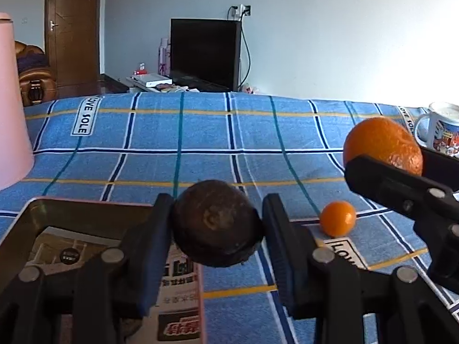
Query: Held up as a printed transparency and seen from its printed side, which side of the dark brown round fruit seen at <217, 223> would the small orange fruit seen at <338, 219> be on, right or left?
(A) left (B) right
Result: (B)
Query: To make the small orange fruit seen at <338, 219> as far from the camera as the dark brown round fruit seen at <217, 223>, which way would the small orange fruit seen at <338, 219> need to move, away from the camera or toward the camera?
(A) toward the camera (B) away from the camera
Result: (A)
Query: If the small orange fruit seen at <338, 219> and the dark brown round fruit seen at <217, 223> were slid sideways until both sat on one line of sight from the camera, which would be hidden behind the other, the small orange fruit seen at <338, 219> or the dark brown round fruit seen at <217, 223>?
(A) the small orange fruit (B) the dark brown round fruit
Result: (A)
Query: To crop this photo so the dark brown round fruit seen at <217, 223> stays in but the small orange fruit seen at <338, 219> is cut off, which side should I trim from, left or right?
(A) right (B) left
Result: (A)
